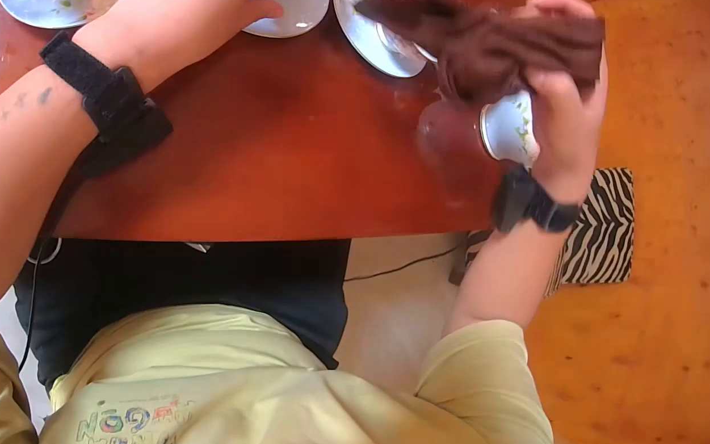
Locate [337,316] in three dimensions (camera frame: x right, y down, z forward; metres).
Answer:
(-0.026, 0.163, 0.587)

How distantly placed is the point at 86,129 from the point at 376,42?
12.18 inches

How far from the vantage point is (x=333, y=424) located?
23.3cm

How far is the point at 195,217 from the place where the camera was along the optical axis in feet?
0.83

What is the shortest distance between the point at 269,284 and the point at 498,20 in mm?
431

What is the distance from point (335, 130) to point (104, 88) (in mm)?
223

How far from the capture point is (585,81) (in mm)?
191

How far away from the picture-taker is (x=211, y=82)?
26.1 cm

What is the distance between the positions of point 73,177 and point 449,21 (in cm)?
30.6

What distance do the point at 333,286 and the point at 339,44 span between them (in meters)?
0.39

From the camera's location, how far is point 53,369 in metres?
0.27

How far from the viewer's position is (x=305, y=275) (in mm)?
546

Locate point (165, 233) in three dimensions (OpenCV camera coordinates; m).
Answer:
(-0.145, 0.011, 0.242)

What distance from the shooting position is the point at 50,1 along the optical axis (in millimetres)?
152

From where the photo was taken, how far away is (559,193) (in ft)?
0.91

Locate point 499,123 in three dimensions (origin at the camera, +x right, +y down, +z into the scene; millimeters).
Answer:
(219, -137, 472)

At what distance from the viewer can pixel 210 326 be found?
0.34m
